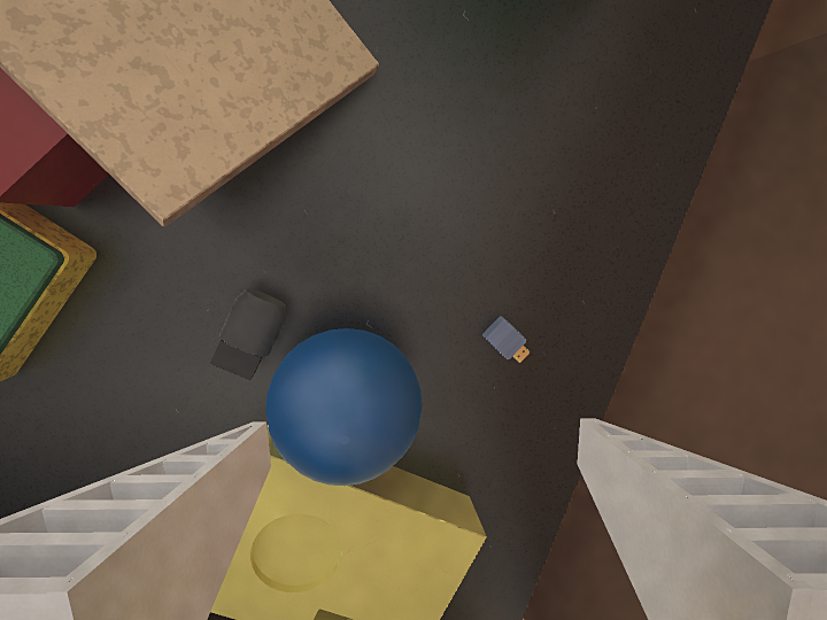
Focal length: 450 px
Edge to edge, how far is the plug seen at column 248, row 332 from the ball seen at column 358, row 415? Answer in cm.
1.2 cm
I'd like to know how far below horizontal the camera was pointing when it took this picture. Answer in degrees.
77 deg
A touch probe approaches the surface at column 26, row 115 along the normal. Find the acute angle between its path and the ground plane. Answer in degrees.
90 deg
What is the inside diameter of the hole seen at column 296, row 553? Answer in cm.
4.1 cm
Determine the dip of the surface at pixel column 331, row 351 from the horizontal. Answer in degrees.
62 deg
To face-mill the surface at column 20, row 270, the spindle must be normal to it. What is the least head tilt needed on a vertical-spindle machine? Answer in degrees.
0 deg
